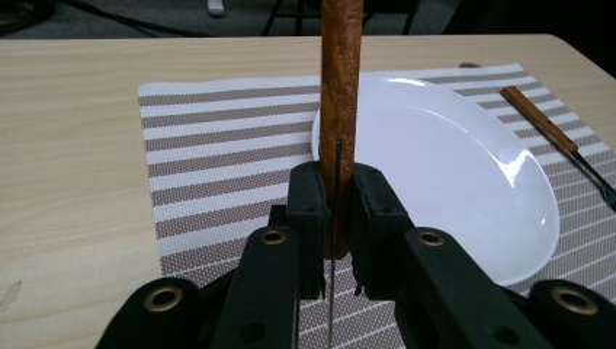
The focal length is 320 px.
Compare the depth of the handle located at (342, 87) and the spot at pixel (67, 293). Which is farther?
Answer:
The spot at pixel (67, 293).
